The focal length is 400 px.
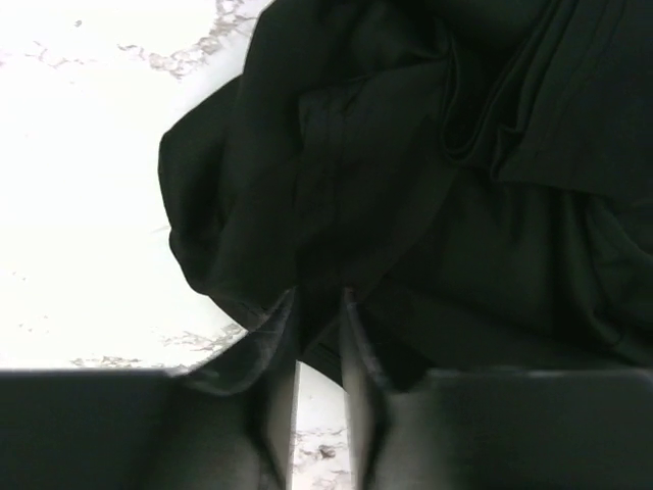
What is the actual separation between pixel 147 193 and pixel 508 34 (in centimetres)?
15.0

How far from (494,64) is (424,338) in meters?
0.116

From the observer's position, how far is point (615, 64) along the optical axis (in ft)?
0.429

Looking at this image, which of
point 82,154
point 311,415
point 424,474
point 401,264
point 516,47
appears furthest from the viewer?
point 311,415

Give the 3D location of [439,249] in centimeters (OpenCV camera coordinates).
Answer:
(5.7, 0.2, 19.7)

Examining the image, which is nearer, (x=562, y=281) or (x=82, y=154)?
(x=82, y=154)

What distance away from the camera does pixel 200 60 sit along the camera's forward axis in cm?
15.6

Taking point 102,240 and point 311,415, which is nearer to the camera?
point 102,240

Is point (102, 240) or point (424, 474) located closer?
point (424, 474)

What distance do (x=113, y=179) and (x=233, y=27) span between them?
0.256 ft

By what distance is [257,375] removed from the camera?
7.8 centimetres

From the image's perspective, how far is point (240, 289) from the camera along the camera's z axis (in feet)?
0.516

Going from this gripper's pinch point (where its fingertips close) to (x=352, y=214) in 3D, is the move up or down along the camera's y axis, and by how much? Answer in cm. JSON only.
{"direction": "up", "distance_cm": 3.3}

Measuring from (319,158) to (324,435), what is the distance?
0.166 metres

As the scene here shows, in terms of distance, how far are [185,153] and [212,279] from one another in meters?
0.048

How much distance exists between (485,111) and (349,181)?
5.4 centimetres

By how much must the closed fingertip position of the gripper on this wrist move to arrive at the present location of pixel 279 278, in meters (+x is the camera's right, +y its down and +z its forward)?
(-0.016, -0.008, 0.011)

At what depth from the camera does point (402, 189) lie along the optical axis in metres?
0.156

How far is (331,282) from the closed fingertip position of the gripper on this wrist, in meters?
0.017

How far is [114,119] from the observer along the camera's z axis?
157 millimetres

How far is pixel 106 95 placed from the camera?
15.4 cm

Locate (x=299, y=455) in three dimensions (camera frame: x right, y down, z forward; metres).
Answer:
(-0.015, 0.123, 0.232)

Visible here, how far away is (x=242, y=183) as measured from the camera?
14.4cm

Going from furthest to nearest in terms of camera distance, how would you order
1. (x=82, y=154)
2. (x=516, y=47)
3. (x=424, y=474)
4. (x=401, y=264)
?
1. (x=401, y=264)
2. (x=82, y=154)
3. (x=516, y=47)
4. (x=424, y=474)

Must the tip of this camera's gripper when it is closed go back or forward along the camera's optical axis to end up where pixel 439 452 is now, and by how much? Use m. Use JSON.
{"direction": "back", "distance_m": 0.101}

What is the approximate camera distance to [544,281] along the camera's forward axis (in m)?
0.209

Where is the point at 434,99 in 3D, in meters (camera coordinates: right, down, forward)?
(0.041, -0.055, 0.150)
